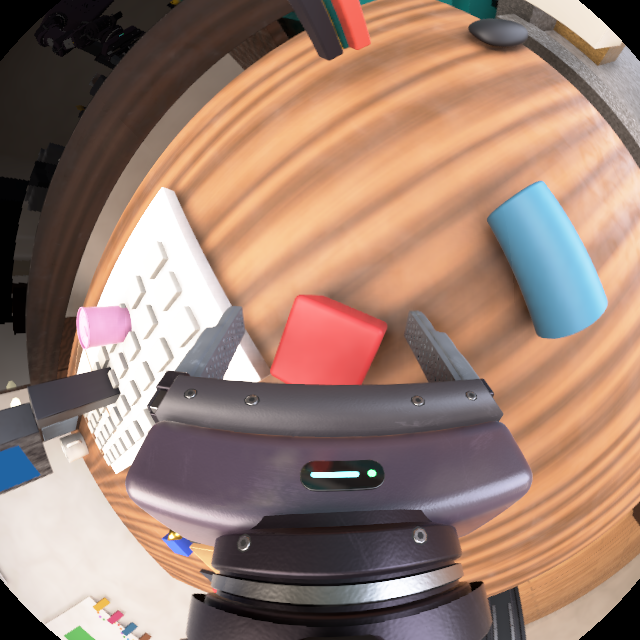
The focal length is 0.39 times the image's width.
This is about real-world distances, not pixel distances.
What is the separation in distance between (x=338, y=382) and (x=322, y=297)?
6.5 cm

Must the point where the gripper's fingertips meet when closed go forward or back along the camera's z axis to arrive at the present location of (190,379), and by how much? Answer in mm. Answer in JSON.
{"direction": "back", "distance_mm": 89}

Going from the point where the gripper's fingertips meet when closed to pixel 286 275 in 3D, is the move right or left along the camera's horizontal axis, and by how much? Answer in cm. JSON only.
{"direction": "left", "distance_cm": 3.3}

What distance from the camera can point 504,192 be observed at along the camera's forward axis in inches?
5.64

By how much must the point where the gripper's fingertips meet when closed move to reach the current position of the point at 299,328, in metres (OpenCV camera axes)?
(-0.017, 0.004, -0.010)

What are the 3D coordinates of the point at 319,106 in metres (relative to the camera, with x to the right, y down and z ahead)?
(-0.001, -0.214, 0.184)

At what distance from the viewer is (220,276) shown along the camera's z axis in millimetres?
232

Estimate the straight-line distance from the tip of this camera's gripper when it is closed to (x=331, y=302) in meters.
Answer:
0.02

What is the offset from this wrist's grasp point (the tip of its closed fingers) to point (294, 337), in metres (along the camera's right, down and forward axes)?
(-0.020, 0.010, -0.008)

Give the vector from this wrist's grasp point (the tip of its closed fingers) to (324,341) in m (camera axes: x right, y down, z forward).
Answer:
(-0.001, 0.012, -0.014)

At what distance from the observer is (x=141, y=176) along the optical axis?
1066mm

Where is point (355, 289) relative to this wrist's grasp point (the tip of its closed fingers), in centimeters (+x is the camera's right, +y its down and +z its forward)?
(2.4, -2.5, 2.7)

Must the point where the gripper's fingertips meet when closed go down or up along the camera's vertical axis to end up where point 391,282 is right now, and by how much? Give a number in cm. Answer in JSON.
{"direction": "up", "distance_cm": 2.9}

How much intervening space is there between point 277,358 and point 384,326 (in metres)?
0.07

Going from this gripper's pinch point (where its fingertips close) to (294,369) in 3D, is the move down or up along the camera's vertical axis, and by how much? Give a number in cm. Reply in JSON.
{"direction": "down", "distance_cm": 3.1}

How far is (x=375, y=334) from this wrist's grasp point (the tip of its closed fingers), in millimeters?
38

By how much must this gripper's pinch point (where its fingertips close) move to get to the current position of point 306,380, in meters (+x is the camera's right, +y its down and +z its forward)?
(-0.013, 0.038, -0.008)

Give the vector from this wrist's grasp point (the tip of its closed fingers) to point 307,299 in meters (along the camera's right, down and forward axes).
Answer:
(-0.012, -0.014, -0.011)

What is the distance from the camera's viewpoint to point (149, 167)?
105.4 centimetres

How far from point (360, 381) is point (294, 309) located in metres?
0.06
